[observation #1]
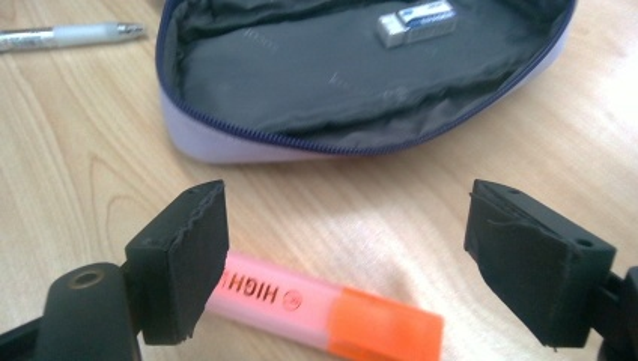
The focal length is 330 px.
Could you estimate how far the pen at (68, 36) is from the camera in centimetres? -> 20.2
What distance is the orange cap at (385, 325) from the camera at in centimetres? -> 11.8
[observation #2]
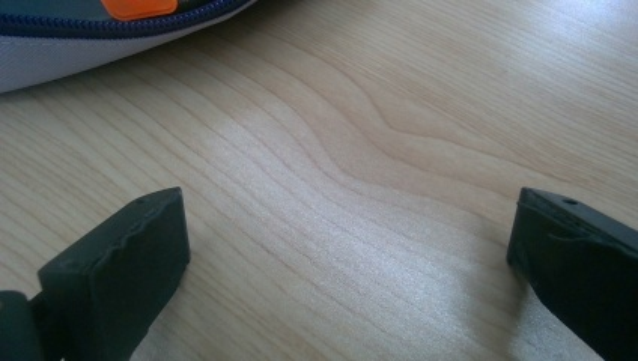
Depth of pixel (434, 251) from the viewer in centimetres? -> 9.7
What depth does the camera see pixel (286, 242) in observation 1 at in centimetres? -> 14.8
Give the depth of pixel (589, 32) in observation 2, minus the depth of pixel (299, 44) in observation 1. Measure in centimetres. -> -5.7
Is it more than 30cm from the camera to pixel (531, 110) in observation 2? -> no
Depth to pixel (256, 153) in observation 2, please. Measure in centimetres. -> 11.2
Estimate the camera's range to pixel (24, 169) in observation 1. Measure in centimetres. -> 16.6
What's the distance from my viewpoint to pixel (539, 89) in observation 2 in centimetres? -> 12.4
